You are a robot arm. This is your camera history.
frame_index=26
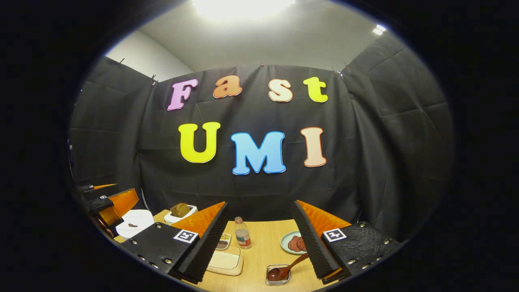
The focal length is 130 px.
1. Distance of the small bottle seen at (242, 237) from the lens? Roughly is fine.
417 mm.
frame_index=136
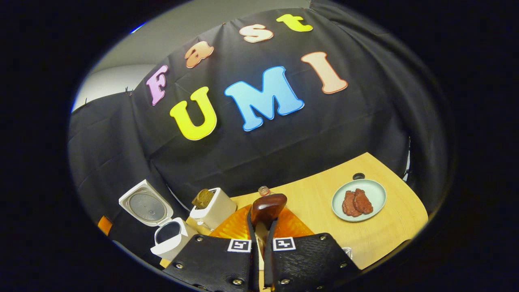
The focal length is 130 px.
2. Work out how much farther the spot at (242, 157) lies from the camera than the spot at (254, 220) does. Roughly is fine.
654 mm.
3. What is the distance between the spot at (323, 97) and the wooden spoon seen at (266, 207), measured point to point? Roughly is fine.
673 mm.
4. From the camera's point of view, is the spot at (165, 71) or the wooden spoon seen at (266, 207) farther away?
The spot at (165, 71).
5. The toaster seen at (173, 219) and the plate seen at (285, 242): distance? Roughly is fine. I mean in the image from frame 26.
546 mm.
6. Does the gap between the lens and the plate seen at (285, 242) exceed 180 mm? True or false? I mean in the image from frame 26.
True.
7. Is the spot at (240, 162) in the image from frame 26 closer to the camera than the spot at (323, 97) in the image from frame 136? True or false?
False.
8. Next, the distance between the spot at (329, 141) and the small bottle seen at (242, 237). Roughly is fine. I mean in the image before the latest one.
867 mm.
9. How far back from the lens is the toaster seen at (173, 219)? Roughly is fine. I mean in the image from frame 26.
431 mm.
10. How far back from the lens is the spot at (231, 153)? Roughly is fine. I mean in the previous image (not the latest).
854 mm.
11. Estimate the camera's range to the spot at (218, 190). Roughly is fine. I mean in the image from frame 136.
561 mm.
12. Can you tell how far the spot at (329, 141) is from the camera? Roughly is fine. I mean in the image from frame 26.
862 mm.
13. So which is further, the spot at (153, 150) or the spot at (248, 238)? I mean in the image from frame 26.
The spot at (153, 150).
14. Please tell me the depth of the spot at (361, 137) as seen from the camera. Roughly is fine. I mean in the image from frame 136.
582 mm.
